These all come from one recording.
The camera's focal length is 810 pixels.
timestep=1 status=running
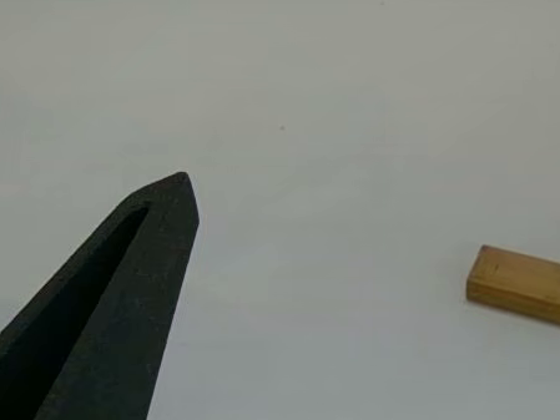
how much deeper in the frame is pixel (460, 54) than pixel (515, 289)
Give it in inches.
8.0
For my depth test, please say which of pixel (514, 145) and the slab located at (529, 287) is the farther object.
pixel (514, 145)
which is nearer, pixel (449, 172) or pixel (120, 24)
pixel (449, 172)
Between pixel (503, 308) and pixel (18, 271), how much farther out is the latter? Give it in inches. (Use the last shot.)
2.9
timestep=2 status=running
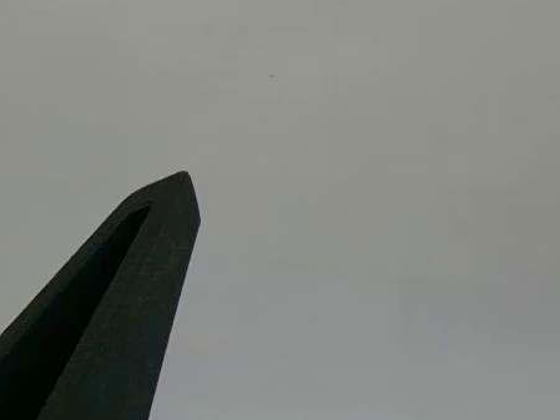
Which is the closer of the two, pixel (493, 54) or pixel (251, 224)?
pixel (251, 224)
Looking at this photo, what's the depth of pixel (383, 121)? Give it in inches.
18.1
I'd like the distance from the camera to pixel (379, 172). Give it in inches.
16.8
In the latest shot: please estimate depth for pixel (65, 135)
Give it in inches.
19.1
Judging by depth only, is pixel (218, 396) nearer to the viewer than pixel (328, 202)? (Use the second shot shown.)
Yes.
